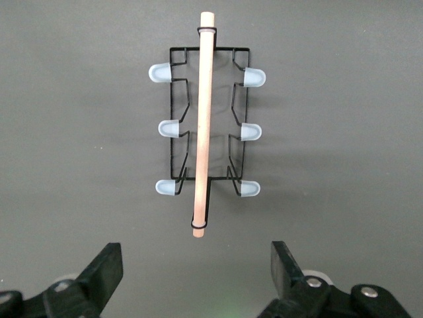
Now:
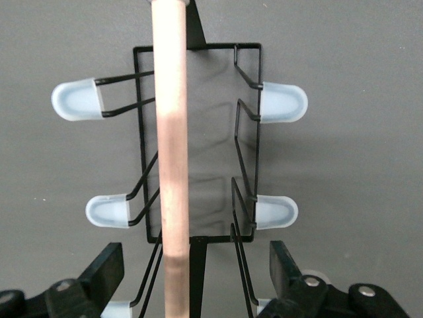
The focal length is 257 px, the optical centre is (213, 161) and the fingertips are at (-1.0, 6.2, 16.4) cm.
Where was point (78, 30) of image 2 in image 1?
[134, 35]
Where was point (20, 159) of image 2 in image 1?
[88, 119]
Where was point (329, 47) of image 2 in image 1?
[292, 52]
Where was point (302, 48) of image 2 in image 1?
[275, 51]
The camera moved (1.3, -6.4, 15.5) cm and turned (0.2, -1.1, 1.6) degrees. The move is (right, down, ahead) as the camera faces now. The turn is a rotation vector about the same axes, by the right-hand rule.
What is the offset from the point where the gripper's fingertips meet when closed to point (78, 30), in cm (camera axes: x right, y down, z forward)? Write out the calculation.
Same point in image 1: (134, 35)
Lens distortion: small
With the camera's turn undone = (134, 35) rotated by (-0.2, 1.1, -1.6) degrees = (136, 39)
Parallax in x = 136 - 78 = 58 px
Pixels from centre = 136 - 213 = -77 px
Depth = (focal length · move right - pixels from centre · move ahead) / parallax = (257 · 1.3 - (-77) · 15.5) / 58 = (334.1 - (-1193.5)) / 58 = 1527.6 / 58 = 26.3 cm
Right of the camera ≈ -14.1 cm
Down from the camera ≈ -13.7 cm
From the fingertips = (right, down, depth) - fingertips = (-14.1, -13.7, 26.3) - (-1.0, 6.2, 16.4) = (-13.1, -19.9, 9.9) cm
Between the fingers? no
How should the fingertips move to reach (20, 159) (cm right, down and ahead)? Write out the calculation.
Same point in image 1: (88, 119)
Lens distortion: small
With the camera's turn undone = (88, 119) rotated by (-0.2, 1.1, -1.6) degrees = (93, 124)
Parallax in x = 93 - 20 = 73 px
Pixels from centre = 93 - 213 = -120 px
Depth = (focal length · move right - pixels from centre · move ahead) / parallax = (257 · 1.3 - (-120) · 15.5) / 73 = (334.1 - (-1860)) / 73 = 2194.1 / 73 = 30.1 cm
Right of the camera ≈ -22.9 cm
Down from the camera ≈ -0.3 cm
From the fingertips = (right, down, depth) - fingertips = (-22.9, -0.3, 30.1) - (-1.0, 6.2, 16.4) = (-21.9, -6.5, 13.7) cm
Between the fingers? no
